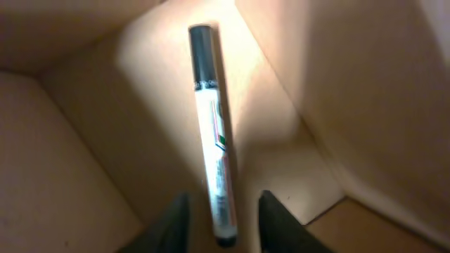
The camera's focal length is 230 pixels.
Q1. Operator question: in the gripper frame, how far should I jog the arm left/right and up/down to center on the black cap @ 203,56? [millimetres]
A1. 11 mm left, 53 mm up.

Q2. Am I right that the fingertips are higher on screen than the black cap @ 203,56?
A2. No.

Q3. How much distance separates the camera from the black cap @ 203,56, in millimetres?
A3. 126 mm.

